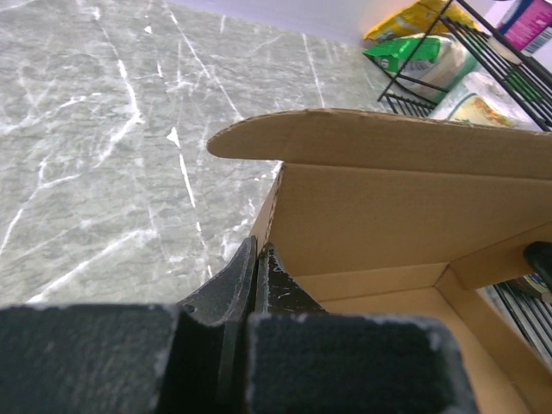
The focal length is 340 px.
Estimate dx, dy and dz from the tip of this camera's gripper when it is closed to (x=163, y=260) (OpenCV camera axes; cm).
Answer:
(-7.6, 2.0, 9.8)

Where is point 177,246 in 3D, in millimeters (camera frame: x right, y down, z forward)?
(-75, 28, 258)

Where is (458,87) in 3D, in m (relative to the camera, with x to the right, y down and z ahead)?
(0.240, -0.159, 0.437)

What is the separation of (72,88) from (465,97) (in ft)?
1.461

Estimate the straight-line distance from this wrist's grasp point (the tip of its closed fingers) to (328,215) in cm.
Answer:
3.6

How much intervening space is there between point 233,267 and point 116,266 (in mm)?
158

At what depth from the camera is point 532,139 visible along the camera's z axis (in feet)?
0.423

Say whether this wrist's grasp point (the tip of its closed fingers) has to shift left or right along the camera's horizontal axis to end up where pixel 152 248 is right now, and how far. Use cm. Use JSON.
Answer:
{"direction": "left", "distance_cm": 8.5}

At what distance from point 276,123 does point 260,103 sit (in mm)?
333

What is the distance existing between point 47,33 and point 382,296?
1.381 feet

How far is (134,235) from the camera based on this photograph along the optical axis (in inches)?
9.89

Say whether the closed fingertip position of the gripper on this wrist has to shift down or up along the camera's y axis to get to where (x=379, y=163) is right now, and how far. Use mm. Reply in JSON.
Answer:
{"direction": "up", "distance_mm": 35}

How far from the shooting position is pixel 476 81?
1.407ft

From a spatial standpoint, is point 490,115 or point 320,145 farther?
point 490,115

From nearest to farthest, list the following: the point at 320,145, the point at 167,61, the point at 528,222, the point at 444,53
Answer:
the point at 320,145 < the point at 528,222 < the point at 167,61 < the point at 444,53

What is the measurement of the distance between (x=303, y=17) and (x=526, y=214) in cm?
53.0

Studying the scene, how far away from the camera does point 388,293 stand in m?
0.270

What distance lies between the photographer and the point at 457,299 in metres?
0.274

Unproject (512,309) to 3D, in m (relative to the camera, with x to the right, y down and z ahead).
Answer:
(0.249, 0.105, 0.349)

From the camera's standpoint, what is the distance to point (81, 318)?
1.31 inches

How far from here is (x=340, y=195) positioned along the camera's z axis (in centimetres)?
14.7

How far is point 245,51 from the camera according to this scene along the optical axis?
1.583 feet

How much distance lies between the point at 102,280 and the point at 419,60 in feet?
1.793

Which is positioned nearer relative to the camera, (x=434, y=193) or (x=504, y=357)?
(x=434, y=193)

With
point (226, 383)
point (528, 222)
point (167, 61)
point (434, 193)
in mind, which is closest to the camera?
point (226, 383)

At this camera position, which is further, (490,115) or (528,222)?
(490,115)

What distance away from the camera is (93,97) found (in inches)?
12.64
